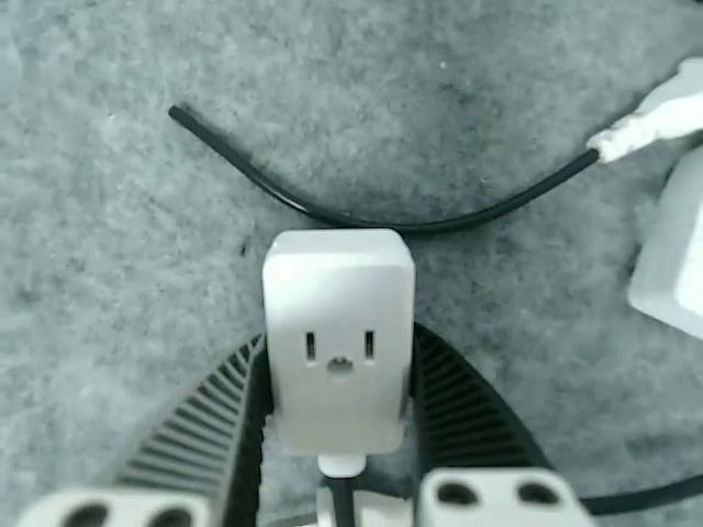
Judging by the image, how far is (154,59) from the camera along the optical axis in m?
0.136

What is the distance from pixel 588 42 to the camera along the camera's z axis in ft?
0.465

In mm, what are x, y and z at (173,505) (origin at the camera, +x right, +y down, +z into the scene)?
(-25, 34, 71)

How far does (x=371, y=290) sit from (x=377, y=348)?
14 mm

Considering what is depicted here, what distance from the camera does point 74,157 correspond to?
5.34 inches

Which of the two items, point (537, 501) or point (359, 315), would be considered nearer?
point (537, 501)

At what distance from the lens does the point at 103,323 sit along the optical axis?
0.137 meters

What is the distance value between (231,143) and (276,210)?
22mm

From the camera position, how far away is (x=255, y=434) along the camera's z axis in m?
0.097

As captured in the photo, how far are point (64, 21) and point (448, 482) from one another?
14.9 centimetres

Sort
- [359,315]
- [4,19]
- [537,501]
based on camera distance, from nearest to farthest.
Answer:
[537,501]
[359,315]
[4,19]

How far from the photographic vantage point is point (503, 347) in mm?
142

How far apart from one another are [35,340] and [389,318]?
9.9cm

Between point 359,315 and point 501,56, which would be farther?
point 501,56

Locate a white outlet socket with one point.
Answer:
(338, 313)

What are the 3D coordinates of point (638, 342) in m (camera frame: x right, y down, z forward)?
(0.083, 0.023, 0.144)

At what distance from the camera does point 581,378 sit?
143mm

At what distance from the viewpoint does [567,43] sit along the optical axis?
141mm
